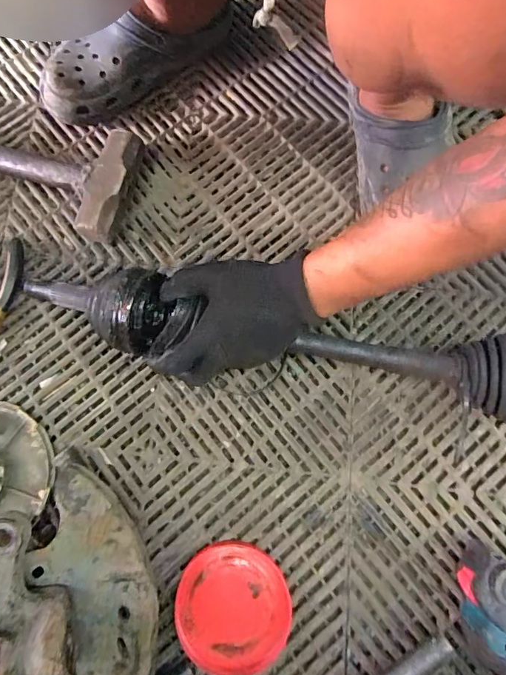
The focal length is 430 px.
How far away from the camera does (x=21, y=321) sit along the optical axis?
45.6 centimetres

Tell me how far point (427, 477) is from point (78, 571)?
1.065ft

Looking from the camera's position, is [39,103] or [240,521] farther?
[39,103]

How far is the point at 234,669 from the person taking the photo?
0.41 m

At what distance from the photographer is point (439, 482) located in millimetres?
450

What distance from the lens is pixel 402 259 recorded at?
0.971ft

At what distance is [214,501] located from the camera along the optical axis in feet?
1.44

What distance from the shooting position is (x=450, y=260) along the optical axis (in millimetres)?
285

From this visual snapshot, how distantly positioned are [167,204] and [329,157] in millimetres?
201

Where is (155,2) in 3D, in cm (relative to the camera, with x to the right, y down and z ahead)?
(-10.3, -35.7, 41.5)

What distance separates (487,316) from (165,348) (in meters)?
0.34

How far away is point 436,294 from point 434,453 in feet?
0.53

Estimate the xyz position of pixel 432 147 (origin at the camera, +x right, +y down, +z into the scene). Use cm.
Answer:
(18.0, -19.3, 43.0)

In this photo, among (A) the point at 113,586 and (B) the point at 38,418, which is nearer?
(A) the point at 113,586

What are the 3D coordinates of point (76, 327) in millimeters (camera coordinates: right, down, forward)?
(-194, -12, 460)

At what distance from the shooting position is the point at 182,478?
44.1 centimetres

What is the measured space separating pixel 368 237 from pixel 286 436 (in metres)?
0.23

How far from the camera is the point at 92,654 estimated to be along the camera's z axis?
34.4 cm

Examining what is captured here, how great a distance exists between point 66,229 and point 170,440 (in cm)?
26.4

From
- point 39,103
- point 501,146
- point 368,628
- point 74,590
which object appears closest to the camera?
point 501,146

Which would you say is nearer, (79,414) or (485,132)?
(485,132)

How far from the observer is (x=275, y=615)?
41.5cm

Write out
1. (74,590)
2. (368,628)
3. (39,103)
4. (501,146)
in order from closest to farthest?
(501,146) → (74,590) → (368,628) → (39,103)
